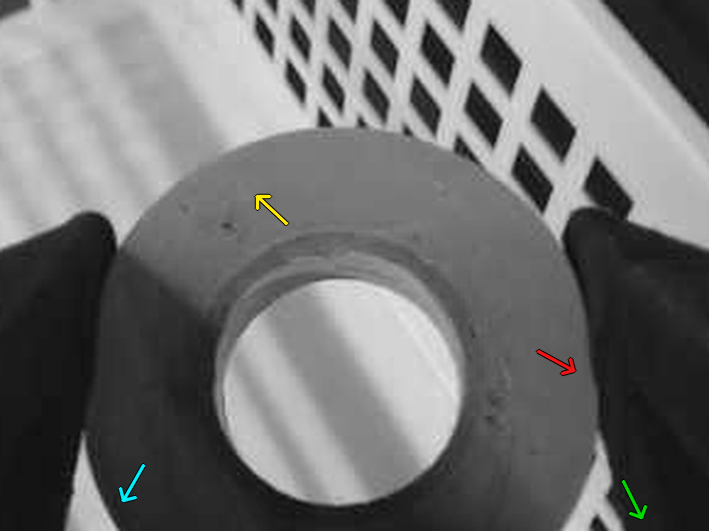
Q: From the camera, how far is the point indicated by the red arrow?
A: 14.6 centimeters
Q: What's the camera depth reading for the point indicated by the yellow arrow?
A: 15.0 centimeters
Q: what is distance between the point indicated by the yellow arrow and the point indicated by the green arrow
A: 4.6 centimeters
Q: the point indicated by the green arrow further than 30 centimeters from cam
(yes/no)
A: no
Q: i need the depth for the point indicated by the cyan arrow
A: 14.3 centimeters
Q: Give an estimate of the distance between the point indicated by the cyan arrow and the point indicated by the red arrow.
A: 4.2 centimeters
